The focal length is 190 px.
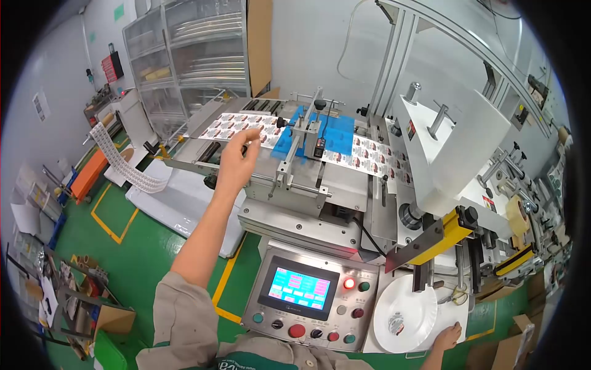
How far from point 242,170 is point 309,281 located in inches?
14.09

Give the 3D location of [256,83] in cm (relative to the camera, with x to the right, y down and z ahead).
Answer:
(-23.8, -79.7, 121.7)

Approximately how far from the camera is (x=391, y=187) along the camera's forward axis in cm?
48.1

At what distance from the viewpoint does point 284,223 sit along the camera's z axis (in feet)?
1.632

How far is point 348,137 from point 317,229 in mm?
329

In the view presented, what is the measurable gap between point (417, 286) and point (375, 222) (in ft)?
0.693

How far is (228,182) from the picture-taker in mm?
301

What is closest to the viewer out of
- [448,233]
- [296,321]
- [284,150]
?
[448,233]

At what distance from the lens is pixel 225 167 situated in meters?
0.305

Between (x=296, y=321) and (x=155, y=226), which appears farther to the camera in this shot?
(x=155, y=226)

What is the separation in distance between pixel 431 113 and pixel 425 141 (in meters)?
0.311

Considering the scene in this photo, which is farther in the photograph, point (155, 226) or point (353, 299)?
point (155, 226)

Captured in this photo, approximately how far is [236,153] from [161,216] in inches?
63.81

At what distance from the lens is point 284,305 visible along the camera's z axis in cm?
45.0

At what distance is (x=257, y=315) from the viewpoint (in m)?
0.428

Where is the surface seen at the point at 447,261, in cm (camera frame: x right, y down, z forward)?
(52.2, 22.8, 42.6)

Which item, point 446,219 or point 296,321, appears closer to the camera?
point 446,219

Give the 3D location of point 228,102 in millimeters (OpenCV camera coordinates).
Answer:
(-284, -423, 794)

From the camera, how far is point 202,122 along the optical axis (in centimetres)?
65.9

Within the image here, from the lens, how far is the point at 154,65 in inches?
47.93

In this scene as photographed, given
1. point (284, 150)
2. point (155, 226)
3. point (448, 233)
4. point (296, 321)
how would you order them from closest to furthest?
point (448, 233) → point (296, 321) → point (284, 150) → point (155, 226)

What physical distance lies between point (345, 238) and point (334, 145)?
0.933ft

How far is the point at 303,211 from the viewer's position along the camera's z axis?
510mm
